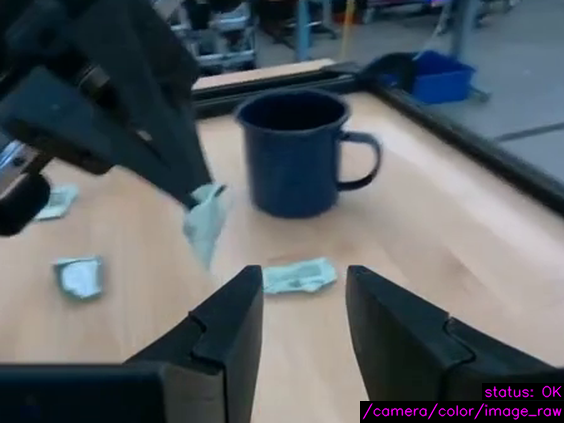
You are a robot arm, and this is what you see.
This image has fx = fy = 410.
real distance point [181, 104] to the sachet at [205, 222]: 6.3 cm
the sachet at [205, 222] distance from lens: 13.3 cm
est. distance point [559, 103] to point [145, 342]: 297.4 cm
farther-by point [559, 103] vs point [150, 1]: 238.6 cm
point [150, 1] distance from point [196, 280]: 21.0 cm
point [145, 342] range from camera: 26.6 cm
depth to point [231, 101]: 56.9 cm
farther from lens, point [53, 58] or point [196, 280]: point [196, 280]
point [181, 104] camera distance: 16.9 cm
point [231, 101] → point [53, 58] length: 42.6 cm
